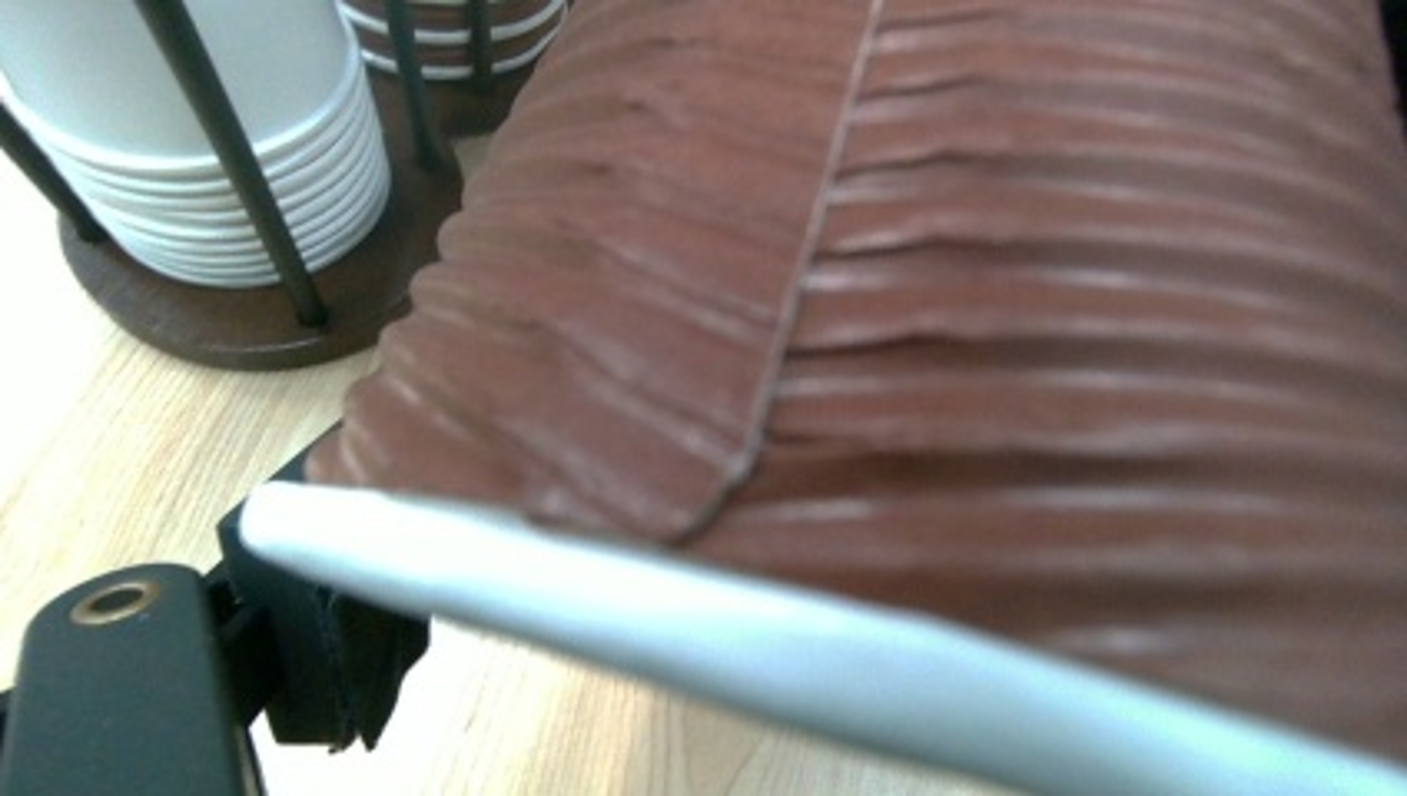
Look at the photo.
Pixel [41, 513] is 0.00 m above the table.
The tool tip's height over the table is 0.10 m.
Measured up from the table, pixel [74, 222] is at 0.02 m.
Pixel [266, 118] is 0.06 m above the table.
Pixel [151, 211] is 0.04 m above the table.
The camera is 0.19 m above the table.
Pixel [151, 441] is 0.00 m above the table.
